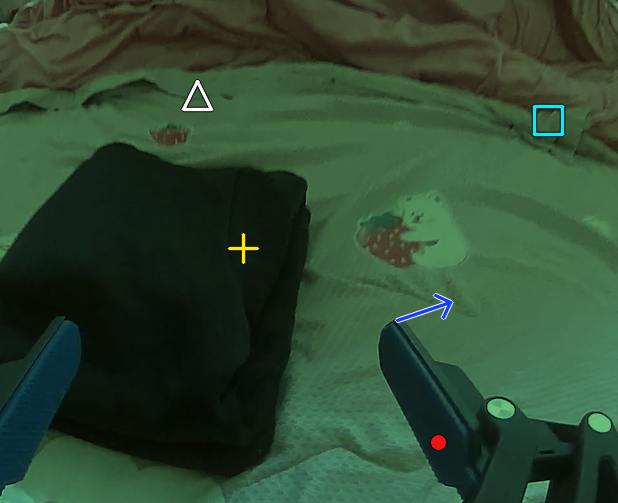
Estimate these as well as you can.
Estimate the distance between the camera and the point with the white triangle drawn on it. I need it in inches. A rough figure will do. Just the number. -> 21
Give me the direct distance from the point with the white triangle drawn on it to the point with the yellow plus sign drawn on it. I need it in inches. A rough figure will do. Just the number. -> 15
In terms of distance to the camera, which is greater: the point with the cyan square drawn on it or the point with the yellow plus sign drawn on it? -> point with the cyan square drawn on it
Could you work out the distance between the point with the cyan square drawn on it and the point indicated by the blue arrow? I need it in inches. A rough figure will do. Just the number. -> 15
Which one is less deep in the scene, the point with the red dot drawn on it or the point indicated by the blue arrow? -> point with the red dot drawn on it
